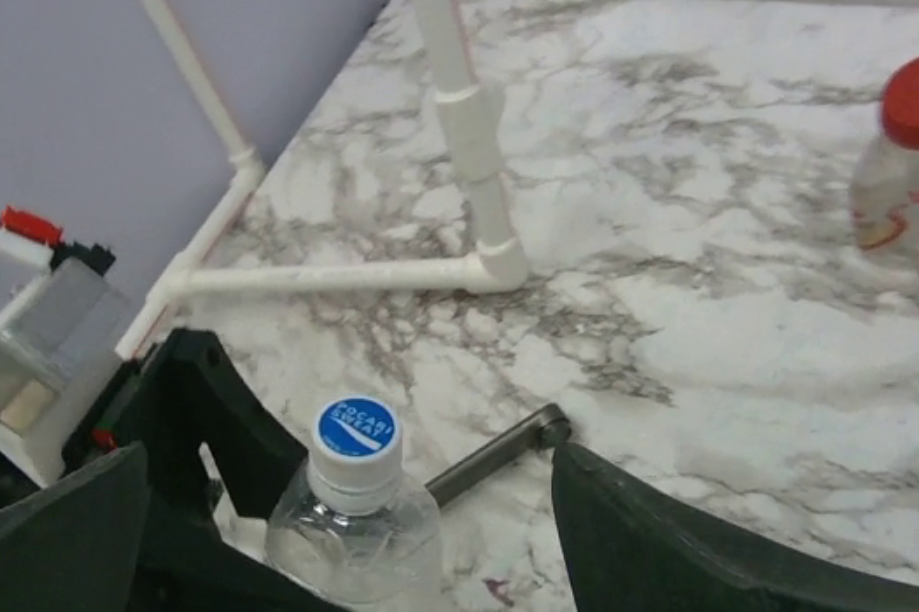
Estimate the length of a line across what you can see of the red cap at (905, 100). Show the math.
Actual size: about 3.6 cm
Edge pixels: (905, 65), (905, 147)
Size in the image = 147 - 65 = 82 px
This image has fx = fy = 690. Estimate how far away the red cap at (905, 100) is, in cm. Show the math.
Depth = focal length * actual size / size in the image = 690 * 3.6 / 82 = 30.3 cm
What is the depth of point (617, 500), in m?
0.109
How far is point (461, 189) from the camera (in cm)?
63.5
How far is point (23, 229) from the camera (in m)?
0.211
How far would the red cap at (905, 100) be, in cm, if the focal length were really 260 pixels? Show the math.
Depth = focal length * actual size / size in the image = 260 * 3.6 / 82 = 11.4 cm
